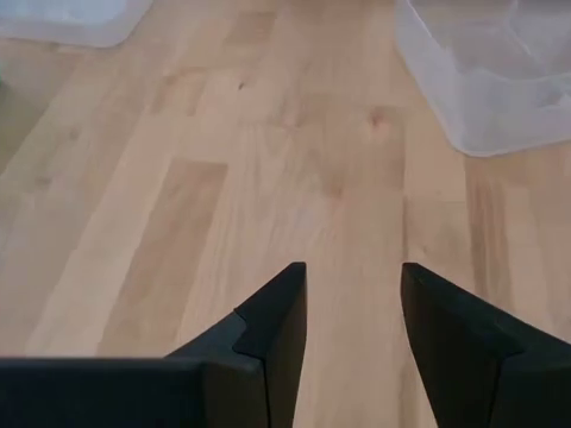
distance from camera to pixel (397,321) in centimeters? Answer in JSON.
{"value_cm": 23.5}
distance from camera to pixel (351,288) in centimeters? Answer in JSON.
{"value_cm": 25.0}
distance from camera to pixel (118,29) in centimeters? Answer in JSON.
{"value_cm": 41.4}
distance from camera to pixel (5,290) in centimeters? Answer in JSON.
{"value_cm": 27.6}
